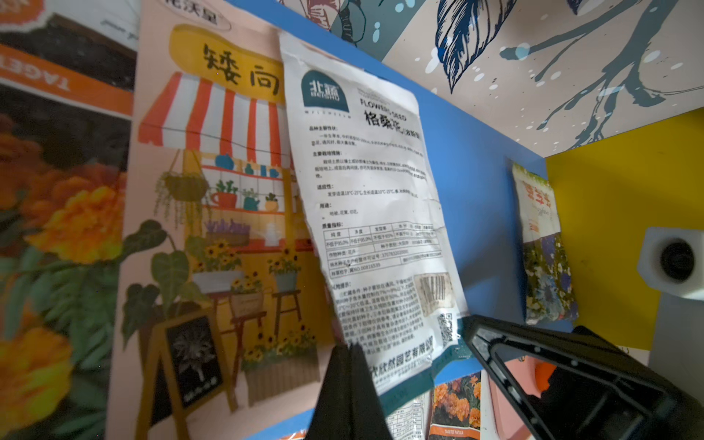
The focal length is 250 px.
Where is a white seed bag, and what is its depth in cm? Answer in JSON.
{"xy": [373, 213], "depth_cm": 13.2}
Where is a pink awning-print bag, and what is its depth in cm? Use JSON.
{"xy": [213, 213], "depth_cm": 9.5}
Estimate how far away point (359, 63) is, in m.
0.163
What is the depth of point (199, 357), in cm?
8.6
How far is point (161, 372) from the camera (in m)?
0.080
